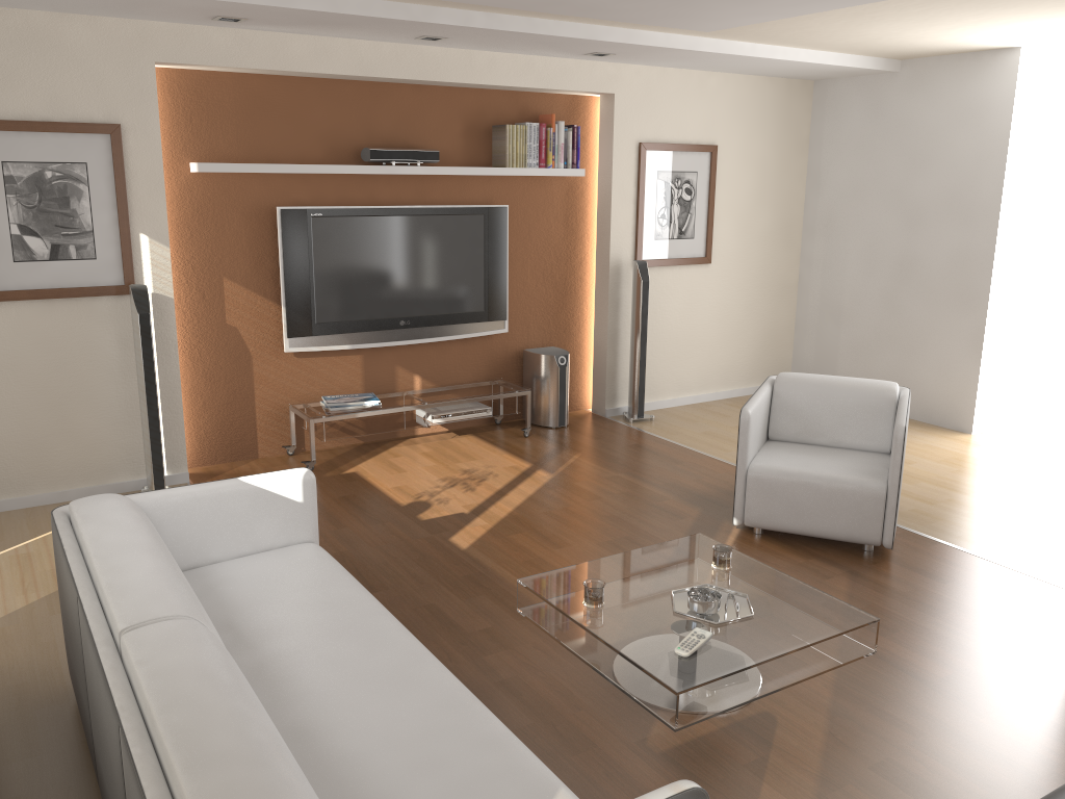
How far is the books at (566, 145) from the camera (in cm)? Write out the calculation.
Opposite edges: (567, 126), (566, 168)
Actual size ≈ 28.9 cm
Size in the image = √((567 - 566)² + (168 - 126)²) = 42 px
Focal length ≈ 920 px
Distance from the camera = focal length × actual size / size in the image = 920 × 28.9 / 42 = 633.0 cm
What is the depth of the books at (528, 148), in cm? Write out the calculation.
Opposite edges: (526, 122), (525, 167)
Actual size ≈ 30.5 cm
Size in the image = √((526 - 525)² + (167 - 122)²) = 45 px
Distance from the camera = focal length × actual size / size in the image = 920 × 30.5 / 45 = 623.6 cm
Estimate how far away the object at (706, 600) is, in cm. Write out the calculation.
Opposite edges: (687, 595), (721, 595)
Actual size ≈ 11.8 cm
Size in the image = 721 - 687 = 34 px
Distance from the camera = focal length × actual size / size in the image = 920 × 11.8 / 34 = 319.3 cm
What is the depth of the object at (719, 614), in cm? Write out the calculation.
Opposite edges: (671, 595), (753, 614)
Actual size ≈ 29.6 cm
Size in the image = √((753 - 671)² + (614 - 595)²) = 84 px
Distance from the camera = focal length × actual size / size in the image = 920 × 29.6 / 84 = 324.2 cm
